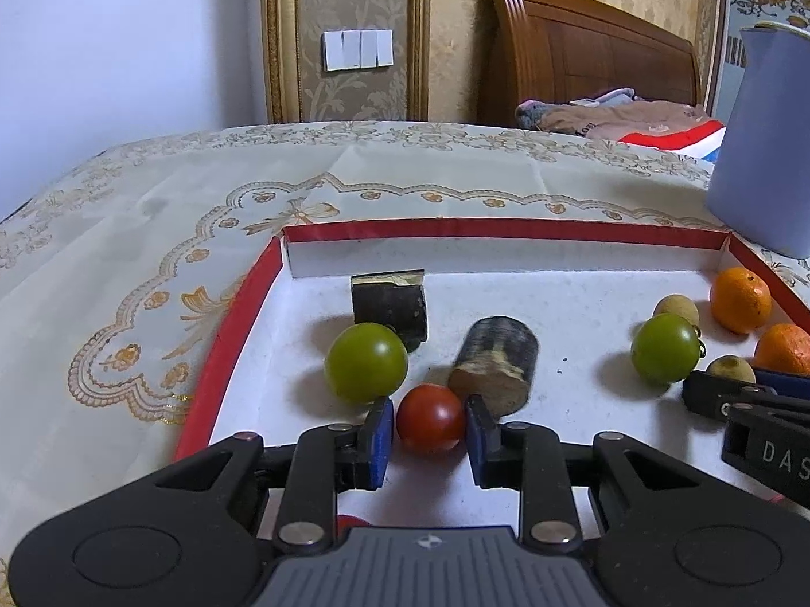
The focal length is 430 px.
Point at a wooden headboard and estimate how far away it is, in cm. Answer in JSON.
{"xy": [561, 45], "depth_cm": 112.2}
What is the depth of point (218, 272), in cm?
25.7
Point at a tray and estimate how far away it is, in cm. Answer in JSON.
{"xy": [583, 283], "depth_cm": 25.3}
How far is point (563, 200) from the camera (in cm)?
36.1
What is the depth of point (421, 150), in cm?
46.0
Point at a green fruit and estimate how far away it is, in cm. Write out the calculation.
Location: (367, 361)
Opposite edges: (324, 375), (405, 349)
Span in the image = √((405 - 324)² + (375 - 349)²) = 85 px
Real span ≈ 3.3 cm
Distance from the camera = focal length × real span / span in the image = 430 × 3.3 / 85 = 16.7 cm
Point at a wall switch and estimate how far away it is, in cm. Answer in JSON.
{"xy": [332, 37], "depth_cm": 75.8}
